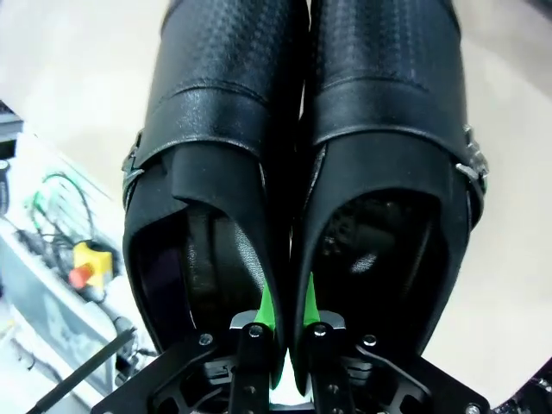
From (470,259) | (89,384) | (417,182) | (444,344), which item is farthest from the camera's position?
(89,384)

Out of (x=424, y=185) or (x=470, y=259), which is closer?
(x=424, y=185)

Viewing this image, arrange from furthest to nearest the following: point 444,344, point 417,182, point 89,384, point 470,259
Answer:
point 89,384, point 444,344, point 470,259, point 417,182

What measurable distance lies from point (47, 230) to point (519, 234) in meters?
0.88

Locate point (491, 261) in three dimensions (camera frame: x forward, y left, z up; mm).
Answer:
(248, -206, -47)

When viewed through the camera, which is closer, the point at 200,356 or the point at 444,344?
the point at 200,356

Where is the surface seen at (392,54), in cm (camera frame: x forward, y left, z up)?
(10.0, -4.3, 5.9)

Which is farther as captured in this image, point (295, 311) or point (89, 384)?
point (89, 384)

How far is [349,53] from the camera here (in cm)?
11.0

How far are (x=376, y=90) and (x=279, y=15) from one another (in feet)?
0.20

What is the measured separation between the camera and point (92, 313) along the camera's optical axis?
0.63m

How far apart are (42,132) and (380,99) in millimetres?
523

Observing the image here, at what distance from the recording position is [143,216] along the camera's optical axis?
0.11 metres

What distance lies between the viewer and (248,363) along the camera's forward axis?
87mm

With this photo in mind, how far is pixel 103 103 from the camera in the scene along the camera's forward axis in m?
0.34

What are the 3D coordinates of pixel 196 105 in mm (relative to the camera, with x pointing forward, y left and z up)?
(109, 30, 40)

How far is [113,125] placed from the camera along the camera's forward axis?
0.34 meters

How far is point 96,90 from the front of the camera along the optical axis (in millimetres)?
341

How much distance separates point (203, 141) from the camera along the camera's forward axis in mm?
105

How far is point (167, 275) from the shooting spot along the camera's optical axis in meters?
0.13

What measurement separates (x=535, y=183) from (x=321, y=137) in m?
0.25

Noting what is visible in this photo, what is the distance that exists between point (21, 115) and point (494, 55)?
2.277 feet

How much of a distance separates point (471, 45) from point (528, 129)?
0.09 meters
